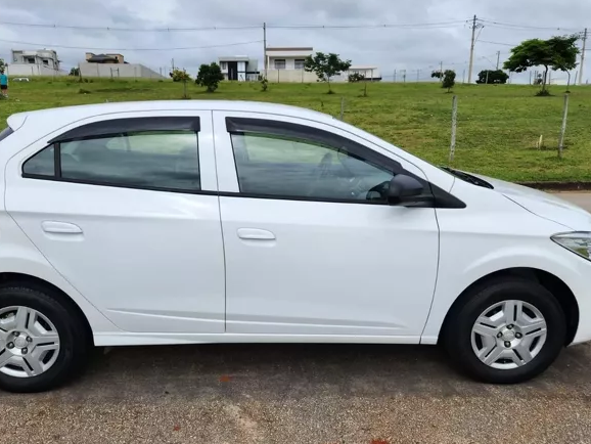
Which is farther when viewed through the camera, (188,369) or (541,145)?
(541,145)

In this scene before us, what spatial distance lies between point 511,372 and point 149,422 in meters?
2.16

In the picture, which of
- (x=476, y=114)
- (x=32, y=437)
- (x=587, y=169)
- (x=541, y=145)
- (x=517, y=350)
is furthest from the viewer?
(x=476, y=114)

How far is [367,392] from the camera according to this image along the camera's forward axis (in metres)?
3.28

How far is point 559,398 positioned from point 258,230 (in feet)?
6.71

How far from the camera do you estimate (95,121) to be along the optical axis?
3202 mm

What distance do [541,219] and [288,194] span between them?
1511 millimetres

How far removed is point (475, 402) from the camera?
10.4 ft

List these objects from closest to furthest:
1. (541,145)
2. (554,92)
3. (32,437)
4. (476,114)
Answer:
(32,437)
(541,145)
(476,114)
(554,92)

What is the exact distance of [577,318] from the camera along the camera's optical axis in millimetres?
3339

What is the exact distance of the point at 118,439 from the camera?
9.11 feet

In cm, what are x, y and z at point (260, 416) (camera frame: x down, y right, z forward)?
(109, -20, 301)

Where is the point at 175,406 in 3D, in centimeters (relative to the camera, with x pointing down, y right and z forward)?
(106, -69, 309)

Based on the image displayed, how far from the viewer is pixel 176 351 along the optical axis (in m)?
3.80

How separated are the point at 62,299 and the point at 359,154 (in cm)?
194

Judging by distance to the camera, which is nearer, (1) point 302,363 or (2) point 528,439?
(2) point 528,439

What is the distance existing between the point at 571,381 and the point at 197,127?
9.21ft

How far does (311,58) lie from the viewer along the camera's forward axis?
4434cm

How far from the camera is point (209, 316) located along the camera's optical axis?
3161 mm

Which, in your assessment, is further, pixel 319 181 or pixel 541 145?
pixel 541 145

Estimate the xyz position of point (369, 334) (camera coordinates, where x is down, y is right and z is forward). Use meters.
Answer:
(0.67, 0.44, 3.26)

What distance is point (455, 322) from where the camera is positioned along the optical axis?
10.7 ft

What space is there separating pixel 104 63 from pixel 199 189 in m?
77.0
